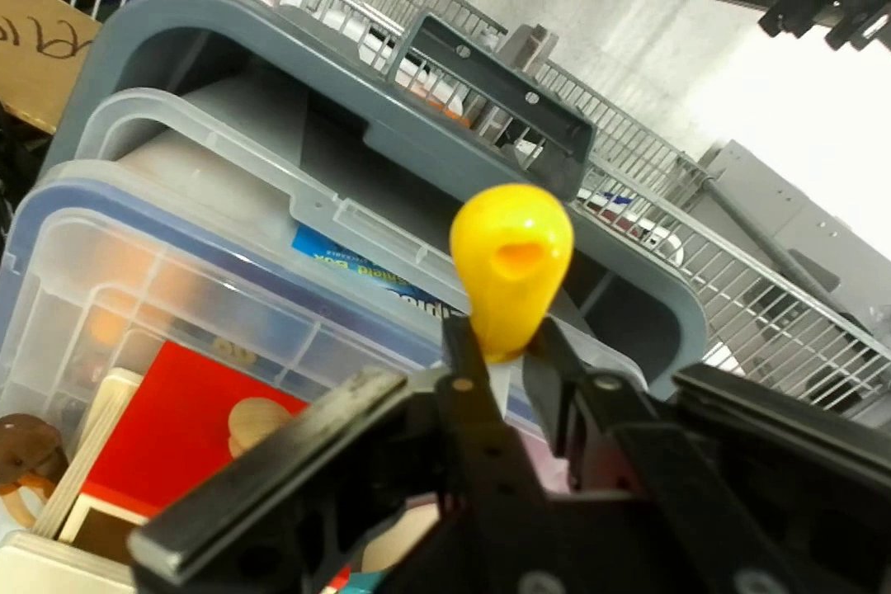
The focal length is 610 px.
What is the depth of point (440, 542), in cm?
8.6
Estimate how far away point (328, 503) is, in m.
0.10
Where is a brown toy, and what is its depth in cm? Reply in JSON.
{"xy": [26, 463], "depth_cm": 32.9}
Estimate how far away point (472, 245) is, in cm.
14.5
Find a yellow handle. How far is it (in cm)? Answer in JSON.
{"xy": [511, 229], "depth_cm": 14.0}
